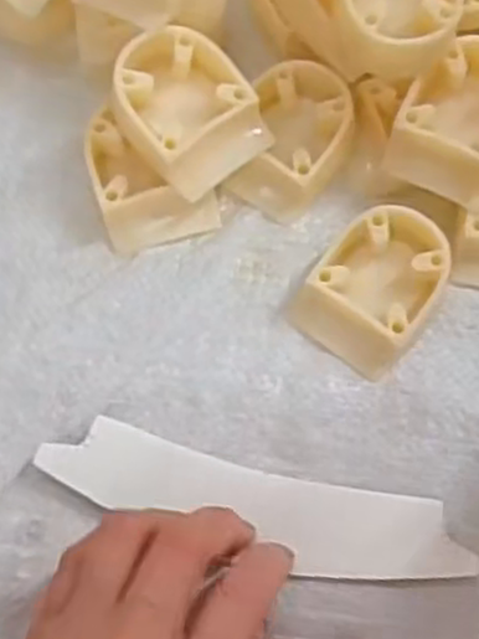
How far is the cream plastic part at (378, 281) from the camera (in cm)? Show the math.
Endpoints: (427, 216), (329, 352)
Real size ≈ 6.5 cm
Size in pixels = sqrt((427 - 329)^2 + (352 - 216)^2) = 168 px
Focal length ≈ 890 px
Distance = focal length * real size / size in pixels = 890 * 6.5 / 168 = 34.4 cm
